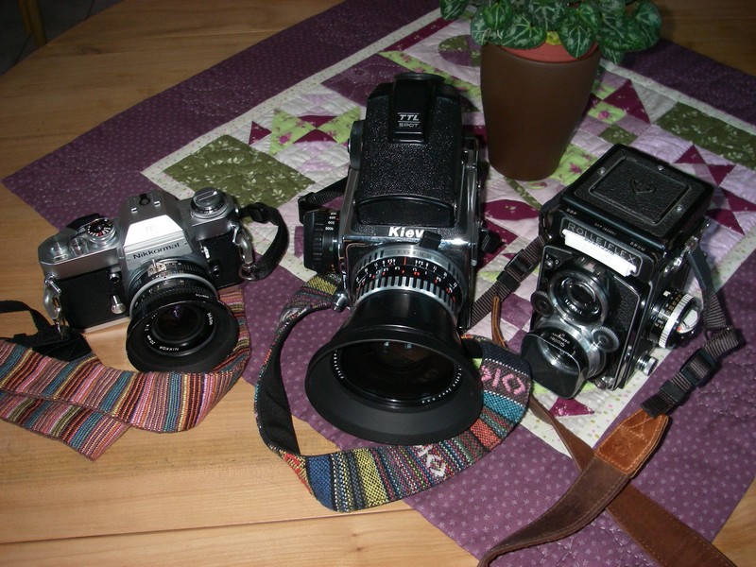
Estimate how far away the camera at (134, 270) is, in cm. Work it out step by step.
Edge pixels: (39, 262), (256, 262)
True span ≈ 16.3 cm
Span in pixels = 256 - 39 = 217 px
Focal length ≈ 830 px
Depth = focal length * true span / span in pixels = 830 * 16.3 / 217 = 62.3 cm
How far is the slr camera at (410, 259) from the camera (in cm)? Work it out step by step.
Edge pixels: (401, 73), (415, 445)
True span ≈ 27.0 cm
Span in pixels = sqrt((415 - 401)^2 + (445 - 73)^2) = 372 px
Depth = focal length * true span / span in pixels = 830 * 27.0 / 372 = 60.2 cm
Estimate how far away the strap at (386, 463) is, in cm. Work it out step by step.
Edge pixels: (280, 315), (524, 414)
True span ≈ 18.7 cm
Span in pixels = sqrt((524 - 280)^2 + (414 - 315)^2) = 263 px
Depth = focal length * true span / span in pixels = 830 * 18.7 / 263 = 59.0 cm
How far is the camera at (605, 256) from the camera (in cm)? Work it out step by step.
Edge pixels: (616, 144), (616, 388)
True span ≈ 16.8 cm
Span in pixels = 388 - 144 = 244 px
Depth = focal length * true span / span in pixels = 830 * 16.8 / 244 = 57.1 cm
